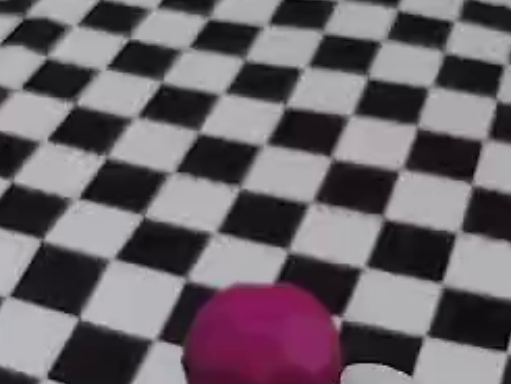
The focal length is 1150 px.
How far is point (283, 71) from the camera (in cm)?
35.1
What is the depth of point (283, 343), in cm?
22.8
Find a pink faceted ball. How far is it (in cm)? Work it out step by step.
Position in the image: (262, 343)
Endpoints: (185, 361), (339, 361)
Size in pixels = 339 - 185 = 154 px
True size ≈ 3.2 cm
Depth = focal length * true size / size in pixels = 1150 * 3.2 / 154 = 23.9 cm
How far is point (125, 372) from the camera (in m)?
0.261
